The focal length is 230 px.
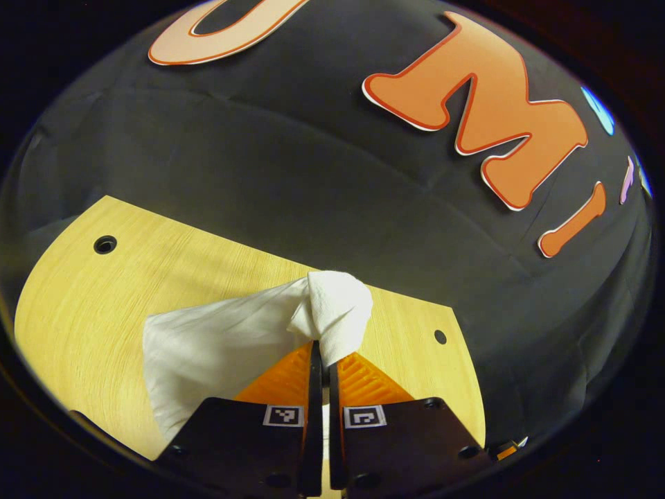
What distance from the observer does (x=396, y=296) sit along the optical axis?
57.1 cm

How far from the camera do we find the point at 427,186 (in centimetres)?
31.3

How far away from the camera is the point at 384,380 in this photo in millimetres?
90

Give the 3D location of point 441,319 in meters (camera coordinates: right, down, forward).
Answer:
(0.335, 0.238, 0.587)

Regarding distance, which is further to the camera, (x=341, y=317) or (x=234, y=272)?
(x=234, y=272)

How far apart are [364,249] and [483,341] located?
61.4 centimetres

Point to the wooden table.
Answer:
[89,312]

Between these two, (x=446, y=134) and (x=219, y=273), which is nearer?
(x=446, y=134)

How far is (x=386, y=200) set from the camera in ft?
1.119

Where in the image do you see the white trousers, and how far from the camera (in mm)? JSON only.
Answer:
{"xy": [228, 346], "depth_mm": 251}

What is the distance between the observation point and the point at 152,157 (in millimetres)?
276

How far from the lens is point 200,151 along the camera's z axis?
279mm

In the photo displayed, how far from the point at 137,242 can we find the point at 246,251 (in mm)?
253

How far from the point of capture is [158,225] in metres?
0.388

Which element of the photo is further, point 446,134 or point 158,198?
point 158,198

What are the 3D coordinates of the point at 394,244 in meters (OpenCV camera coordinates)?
(0.120, -0.012, 0.416)

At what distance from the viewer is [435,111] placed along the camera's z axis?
21.1 centimetres

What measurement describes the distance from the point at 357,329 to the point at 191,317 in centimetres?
27.1

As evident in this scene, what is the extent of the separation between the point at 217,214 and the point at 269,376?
1.269 ft
